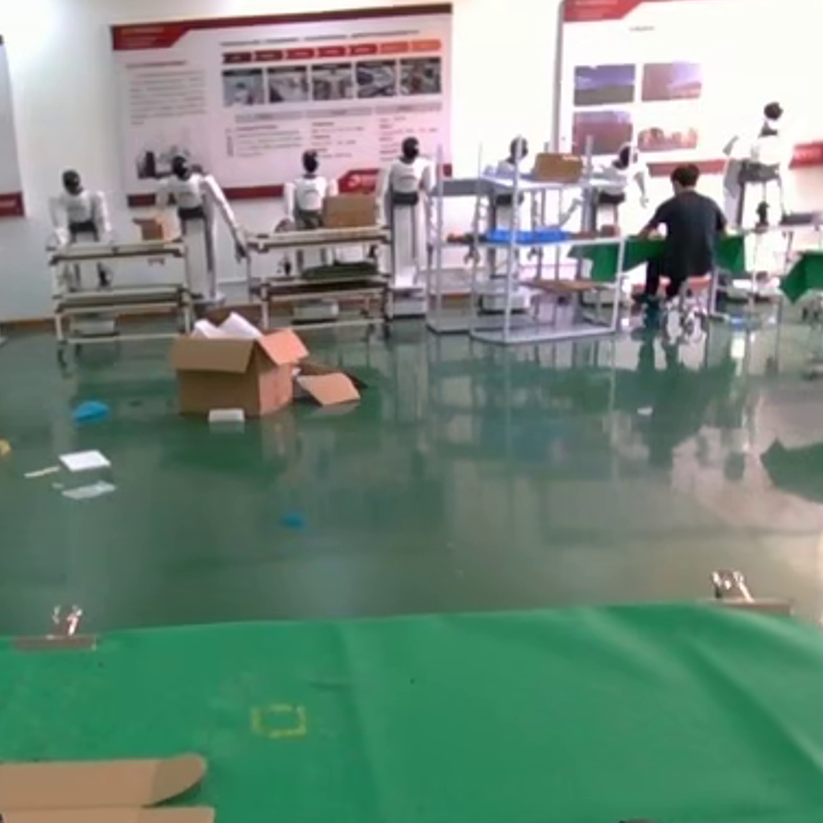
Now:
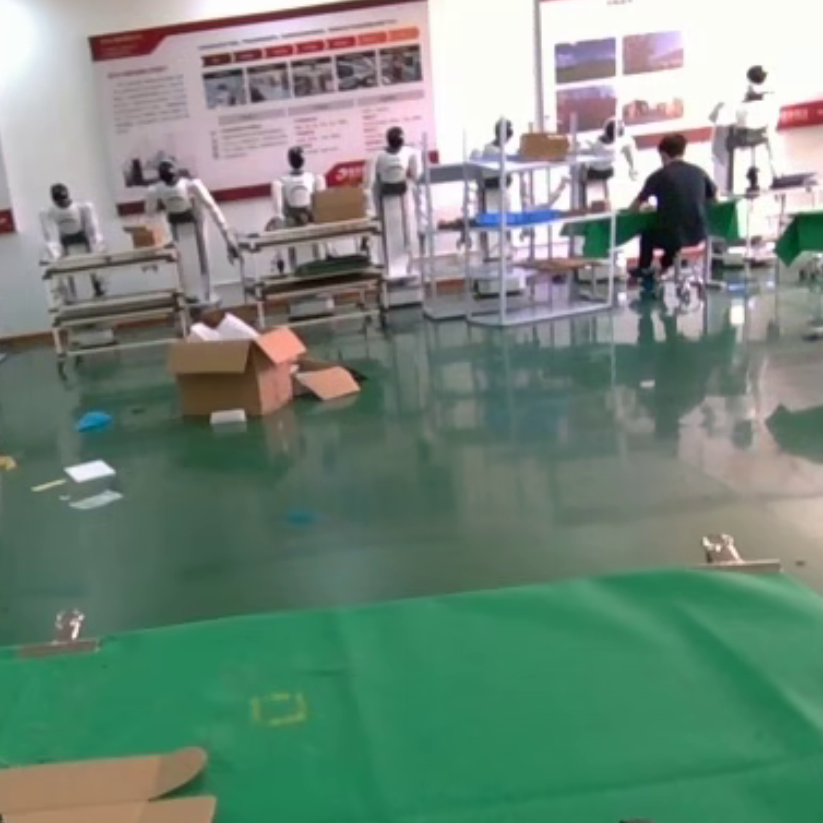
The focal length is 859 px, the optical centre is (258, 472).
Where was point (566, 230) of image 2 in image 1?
[574, 252]
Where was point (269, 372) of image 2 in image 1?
[270, 373]
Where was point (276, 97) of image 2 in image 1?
[294, 99]
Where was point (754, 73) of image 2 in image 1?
[771, 109]
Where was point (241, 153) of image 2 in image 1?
[255, 153]
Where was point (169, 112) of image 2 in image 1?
[185, 107]
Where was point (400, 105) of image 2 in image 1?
[417, 116]
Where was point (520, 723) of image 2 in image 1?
[526, 752]
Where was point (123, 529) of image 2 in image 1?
[114, 521]
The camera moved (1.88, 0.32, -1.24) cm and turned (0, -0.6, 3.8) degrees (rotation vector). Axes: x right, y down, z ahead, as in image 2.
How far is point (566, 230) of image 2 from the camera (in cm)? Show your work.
In image 1: (574, 252)
Lens distortion: small
Without the rotation = (574, 252) rotated by (0, 0.6, -3.8) degrees = (569, 230)
Disparity in x = 569 - 566 = 3 px, too small to triangulate
Depth: about 627.2 cm
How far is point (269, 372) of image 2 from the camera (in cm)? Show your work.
In image 1: (270, 373)
Lens distortion: small
Without the rotation = (270, 373) rotated by (0, 0.6, -3.8) degrees = (272, 372)
Disparity in x = 272 - 269 = 3 px, too small to triangulate
Depth: about 432.8 cm
